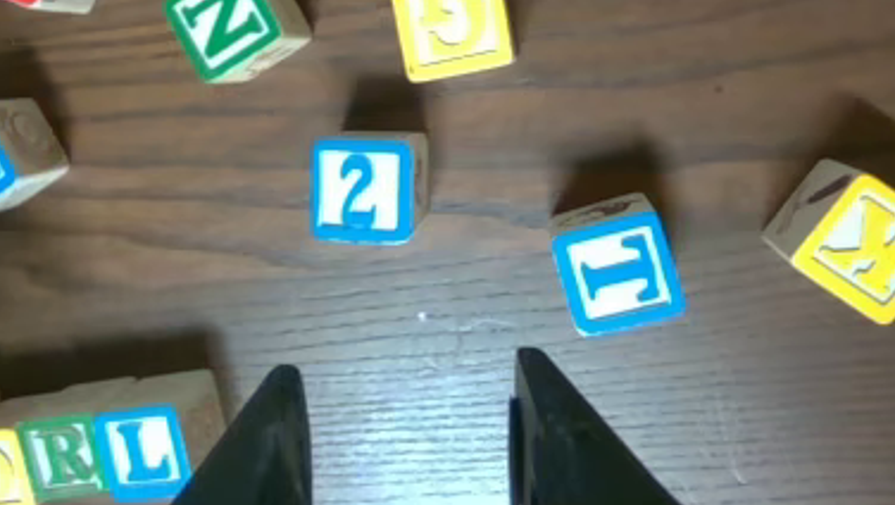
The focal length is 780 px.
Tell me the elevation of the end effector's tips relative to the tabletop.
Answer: 15.7 centimetres
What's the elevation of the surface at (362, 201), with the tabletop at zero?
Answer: 3.1 centimetres
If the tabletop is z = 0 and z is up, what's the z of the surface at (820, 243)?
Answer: 3.0 centimetres
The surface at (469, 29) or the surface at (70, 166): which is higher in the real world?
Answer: The surface at (469, 29)
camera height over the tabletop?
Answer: 24.6 centimetres
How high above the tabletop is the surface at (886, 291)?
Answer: 3.1 centimetres
